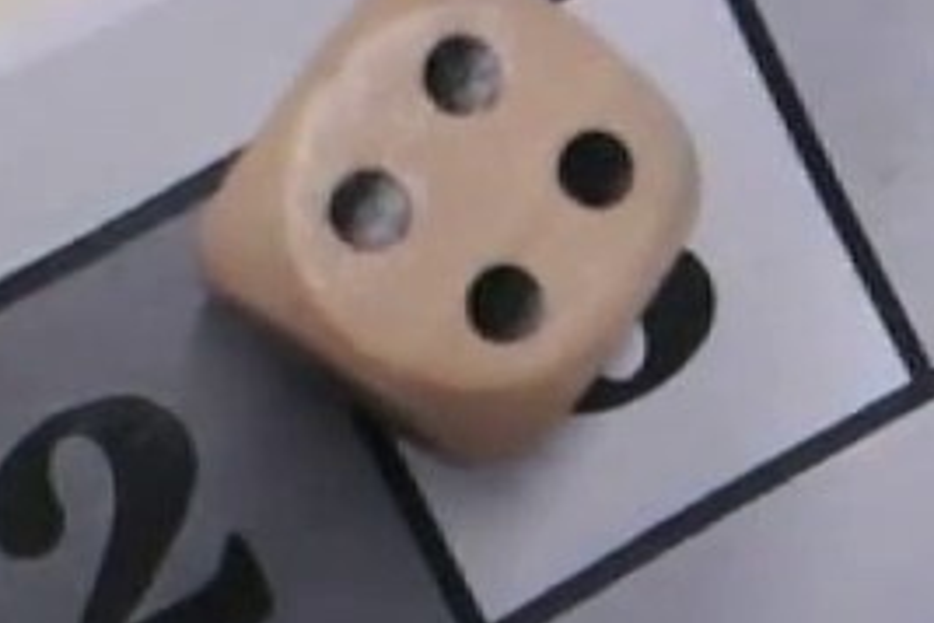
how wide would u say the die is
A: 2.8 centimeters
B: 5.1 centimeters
A
